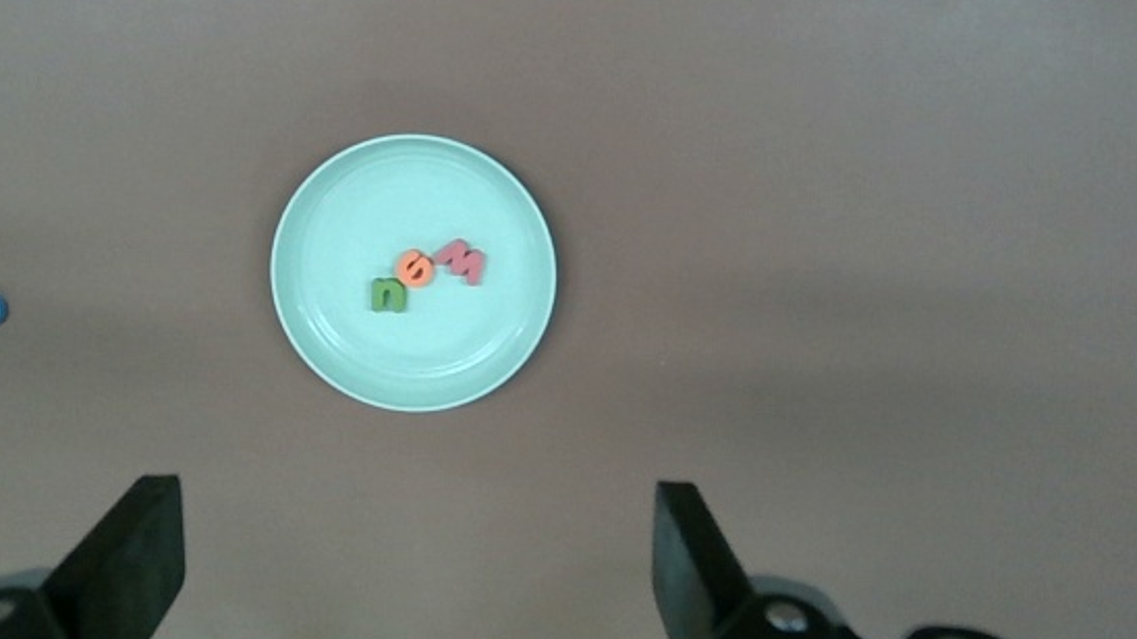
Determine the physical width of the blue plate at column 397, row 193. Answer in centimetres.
19.8 centimetres
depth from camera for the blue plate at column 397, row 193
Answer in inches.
22.3 inches
